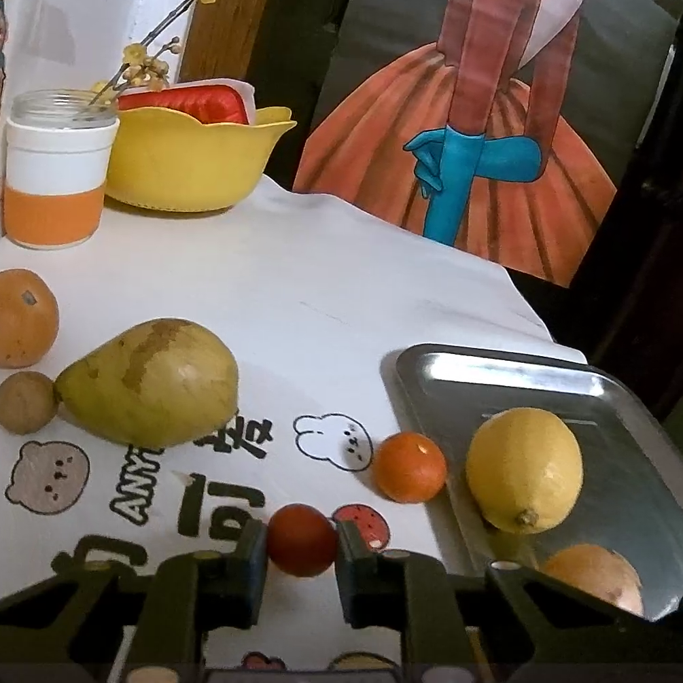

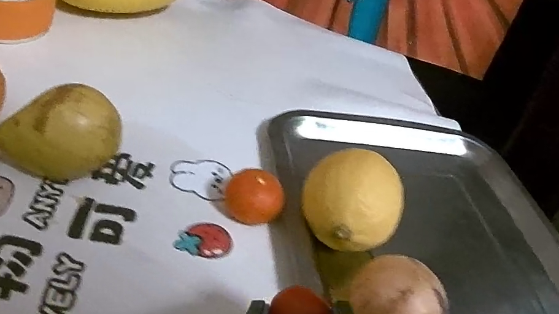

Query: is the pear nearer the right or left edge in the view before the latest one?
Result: Left.
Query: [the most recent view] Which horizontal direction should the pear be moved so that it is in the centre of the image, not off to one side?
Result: Right.
